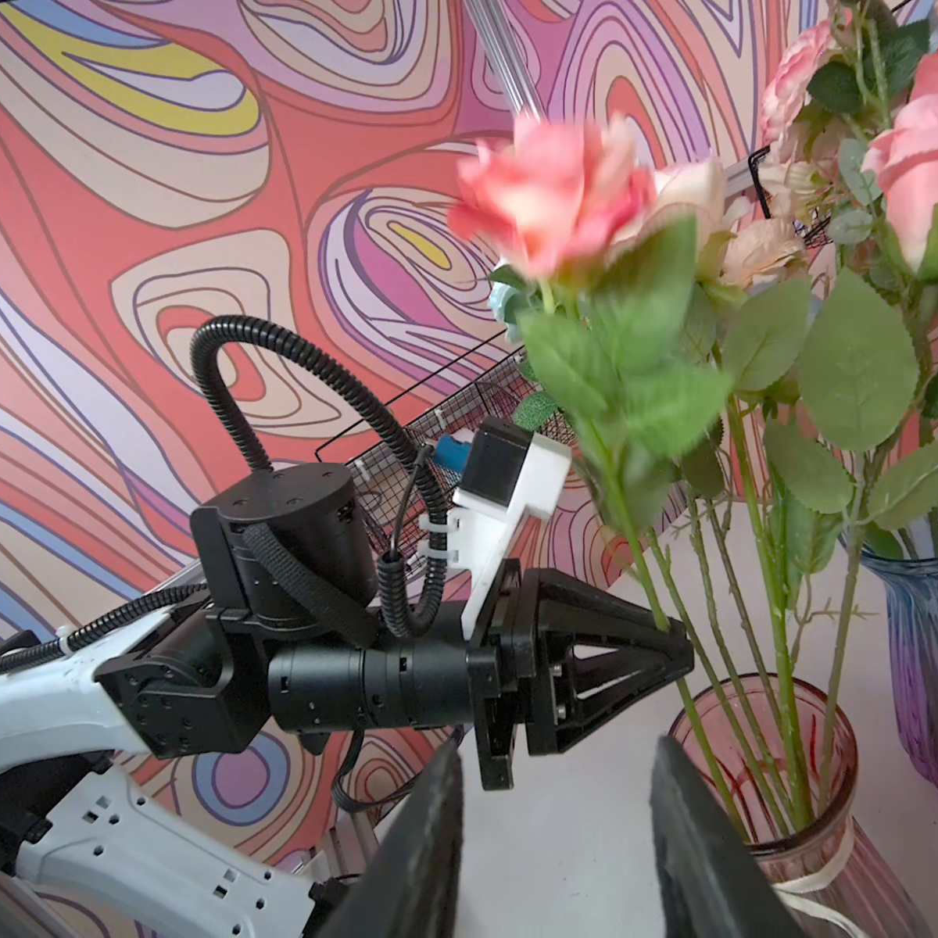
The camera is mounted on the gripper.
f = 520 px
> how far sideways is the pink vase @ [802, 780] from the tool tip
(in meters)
right 0.139 meters
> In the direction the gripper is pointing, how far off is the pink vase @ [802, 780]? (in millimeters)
117 millimeters
